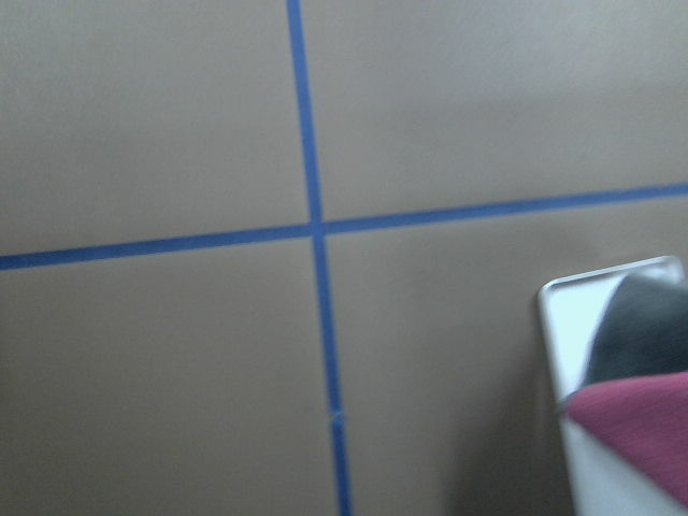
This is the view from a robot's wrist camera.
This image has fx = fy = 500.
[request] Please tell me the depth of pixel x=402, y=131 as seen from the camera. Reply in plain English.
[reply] From the lens, pixel x=402, y=131 is about 37.0 cm away.
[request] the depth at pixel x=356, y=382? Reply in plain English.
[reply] Pixel x=356, y=382 sits 36.3 cm from the camera.
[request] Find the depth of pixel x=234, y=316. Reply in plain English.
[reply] Measured from the camera, pixel x=234, y=316 is 35.7 cm away.
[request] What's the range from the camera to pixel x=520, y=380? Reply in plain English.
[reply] The scene depth at pixel x=520, y=380 is 37.2 cm.
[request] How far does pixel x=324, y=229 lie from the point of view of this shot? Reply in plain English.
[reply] The picture puts pixel x=324, y=229 at a depth of 36.4 cm.
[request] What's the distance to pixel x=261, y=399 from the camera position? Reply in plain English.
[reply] The camera is separated from pixel x=261, y=399 by 35.7 cm.
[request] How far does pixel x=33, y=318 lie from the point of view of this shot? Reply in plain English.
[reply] From the lens, pixel x=33, y=318 is about 34.6 cm away.
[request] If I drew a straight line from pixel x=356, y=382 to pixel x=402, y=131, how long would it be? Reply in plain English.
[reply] Pixel x=356, y=382 and pixel x=402, y=131 sit about 18.7 cm from each other.
